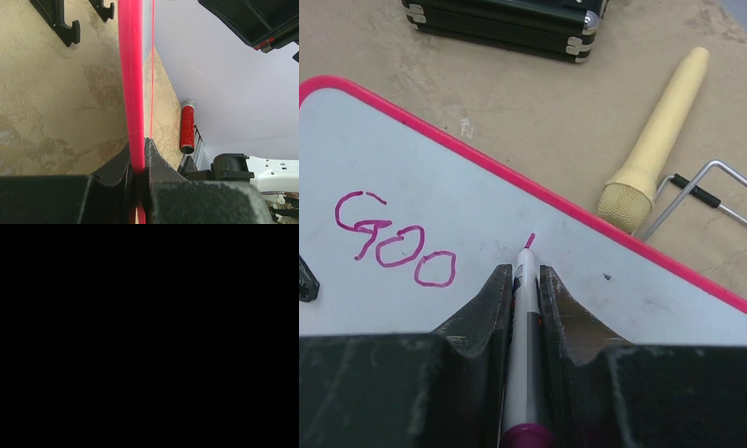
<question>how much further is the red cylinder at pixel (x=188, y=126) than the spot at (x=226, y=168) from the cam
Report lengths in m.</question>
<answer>0.189 meters.</answer>
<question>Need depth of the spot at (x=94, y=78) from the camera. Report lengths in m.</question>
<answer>0.300 meters.</answer>
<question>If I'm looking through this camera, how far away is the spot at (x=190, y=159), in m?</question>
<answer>0.524 meters.</answer>
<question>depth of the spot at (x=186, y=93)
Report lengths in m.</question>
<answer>0.672 meters.</answer>
